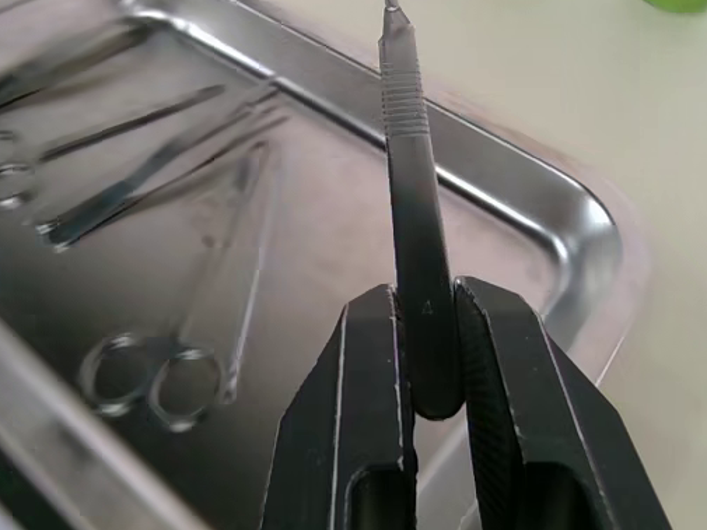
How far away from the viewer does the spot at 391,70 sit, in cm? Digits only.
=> 12.5
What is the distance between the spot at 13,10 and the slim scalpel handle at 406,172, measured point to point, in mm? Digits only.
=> 229
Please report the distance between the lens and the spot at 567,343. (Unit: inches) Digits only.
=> 6.5
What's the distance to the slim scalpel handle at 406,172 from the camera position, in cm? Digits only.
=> 10.9
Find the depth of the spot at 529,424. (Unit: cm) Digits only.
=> 6.1
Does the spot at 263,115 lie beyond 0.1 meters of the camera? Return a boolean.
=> true
